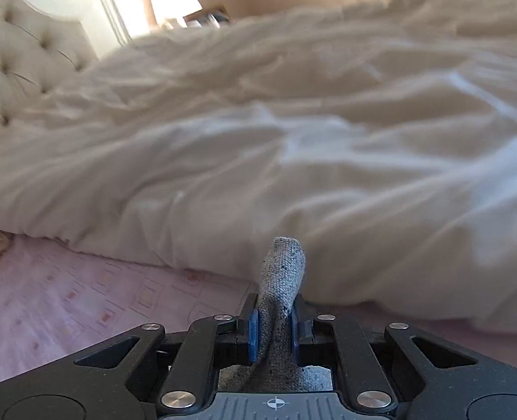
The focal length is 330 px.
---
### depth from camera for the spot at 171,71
24.0 in

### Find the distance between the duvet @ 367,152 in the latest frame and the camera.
9.3 in

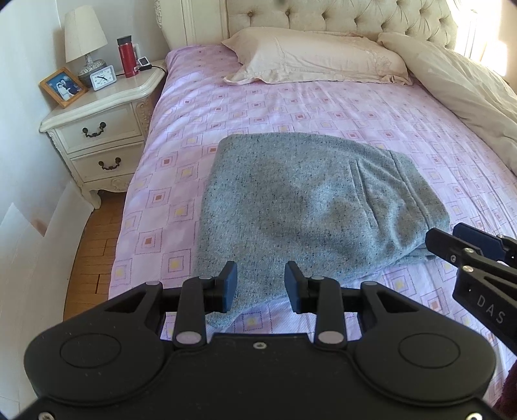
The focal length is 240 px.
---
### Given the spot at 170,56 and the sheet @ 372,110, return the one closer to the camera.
the sheet @ 372,110

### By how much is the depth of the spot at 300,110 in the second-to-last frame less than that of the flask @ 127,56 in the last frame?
13.2 in

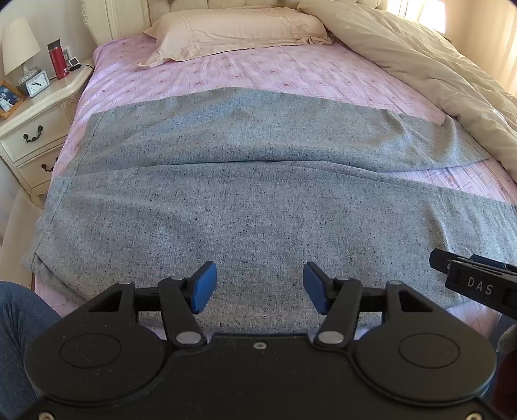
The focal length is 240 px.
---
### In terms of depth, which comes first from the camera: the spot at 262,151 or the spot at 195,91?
the spot at 262,151

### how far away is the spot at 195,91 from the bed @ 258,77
5.2 in

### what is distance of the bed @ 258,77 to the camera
17.3 in

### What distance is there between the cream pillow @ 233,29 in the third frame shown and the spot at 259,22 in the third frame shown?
3.6 in

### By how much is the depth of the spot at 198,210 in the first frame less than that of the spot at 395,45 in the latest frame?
9.0 in

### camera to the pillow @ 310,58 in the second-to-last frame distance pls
24.3 in

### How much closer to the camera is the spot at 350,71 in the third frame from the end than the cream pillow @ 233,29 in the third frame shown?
8.4 in

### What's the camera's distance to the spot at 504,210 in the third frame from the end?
6.1 in

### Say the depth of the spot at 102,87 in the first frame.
24.3 in

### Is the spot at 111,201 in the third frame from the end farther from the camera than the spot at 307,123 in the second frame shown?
no

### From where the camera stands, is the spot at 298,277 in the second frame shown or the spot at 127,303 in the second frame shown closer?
the spot at 127,303 in the second frame shown

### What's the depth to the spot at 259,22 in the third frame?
22.7 in

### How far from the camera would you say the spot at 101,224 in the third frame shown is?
8.7 in

